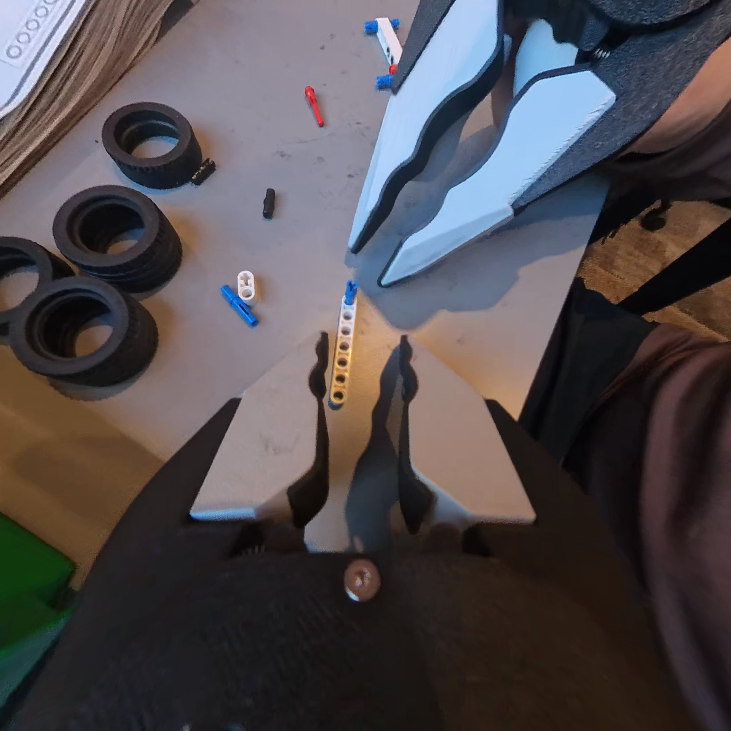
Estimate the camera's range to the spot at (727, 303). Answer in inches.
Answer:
roughly 42.0 inches
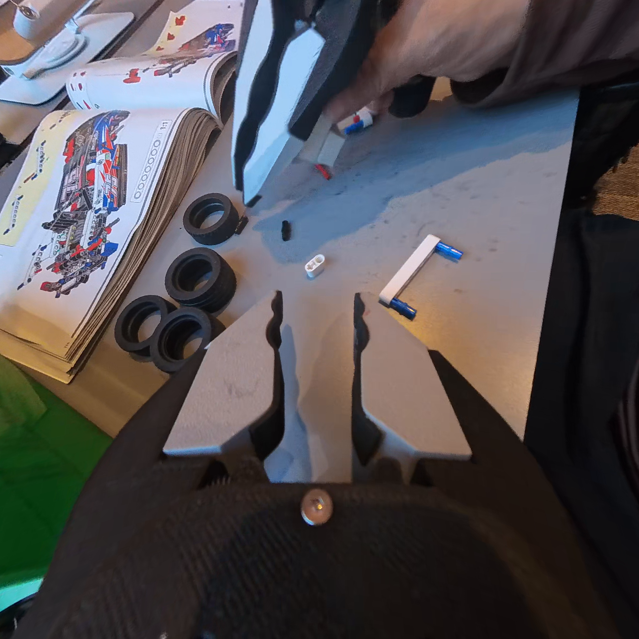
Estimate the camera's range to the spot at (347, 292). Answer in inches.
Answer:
roughly 7.0 inches
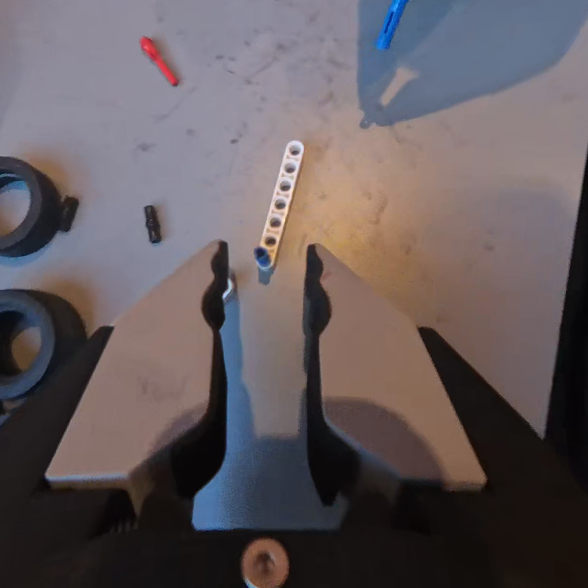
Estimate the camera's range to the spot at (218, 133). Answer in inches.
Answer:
roughly 7.0 inches
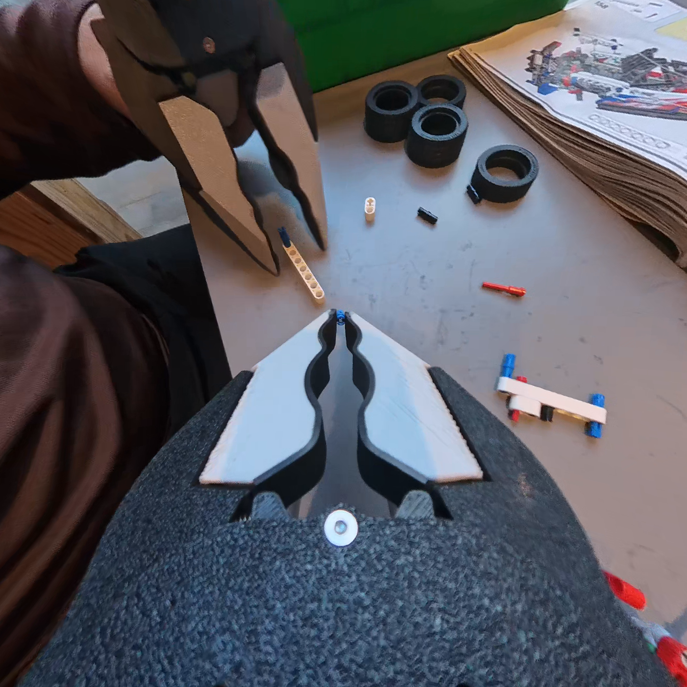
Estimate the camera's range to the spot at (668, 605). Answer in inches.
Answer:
roughly 5.2 inches
